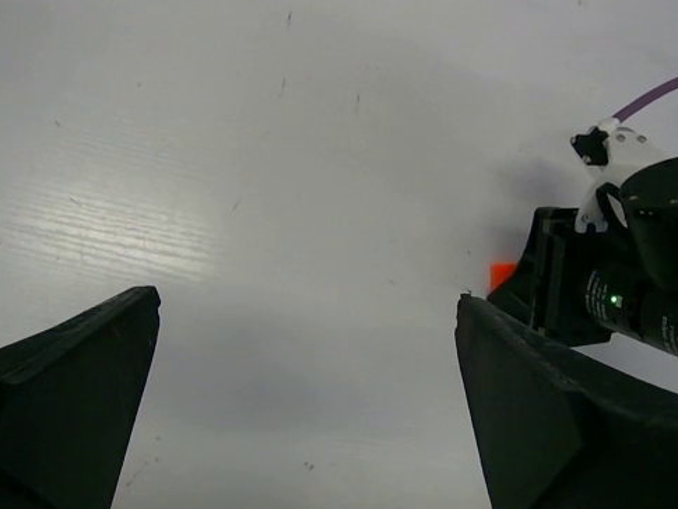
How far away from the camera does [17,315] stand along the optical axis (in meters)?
0.374

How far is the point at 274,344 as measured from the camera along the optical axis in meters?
0.429

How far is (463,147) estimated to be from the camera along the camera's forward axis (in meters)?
0.488

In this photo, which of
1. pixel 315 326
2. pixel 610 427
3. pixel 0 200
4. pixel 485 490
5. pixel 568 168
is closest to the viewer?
pixel 610 427

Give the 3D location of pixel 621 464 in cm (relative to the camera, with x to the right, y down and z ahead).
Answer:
(3.4, 2.5, 6.6)

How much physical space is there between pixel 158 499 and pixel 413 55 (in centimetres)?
41.1

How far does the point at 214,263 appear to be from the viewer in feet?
1.369

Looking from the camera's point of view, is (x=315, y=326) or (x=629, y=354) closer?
(x=315, y=326)

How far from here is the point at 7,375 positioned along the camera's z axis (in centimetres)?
8.5

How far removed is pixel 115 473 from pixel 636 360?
21.16 inches

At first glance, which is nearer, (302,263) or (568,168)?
(302,263)

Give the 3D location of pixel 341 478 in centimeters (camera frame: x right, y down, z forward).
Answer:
(0.2, 17.9, 44.1)

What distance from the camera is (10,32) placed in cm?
37.8

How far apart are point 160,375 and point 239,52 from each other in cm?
25.6

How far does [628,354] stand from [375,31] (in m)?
0.385

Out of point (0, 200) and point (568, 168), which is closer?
point (0, 200)

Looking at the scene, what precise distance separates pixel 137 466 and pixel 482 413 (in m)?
0.345

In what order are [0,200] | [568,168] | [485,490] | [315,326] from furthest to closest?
[568,168] → [485,490] → [315,326] → [0,200]

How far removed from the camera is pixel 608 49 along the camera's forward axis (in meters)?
0.543

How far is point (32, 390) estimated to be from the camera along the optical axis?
87 mm

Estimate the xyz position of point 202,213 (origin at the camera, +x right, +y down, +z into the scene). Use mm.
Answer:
(-104, -32, 416)

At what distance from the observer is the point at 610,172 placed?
1.198 ft

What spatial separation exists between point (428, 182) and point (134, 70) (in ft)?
0.830
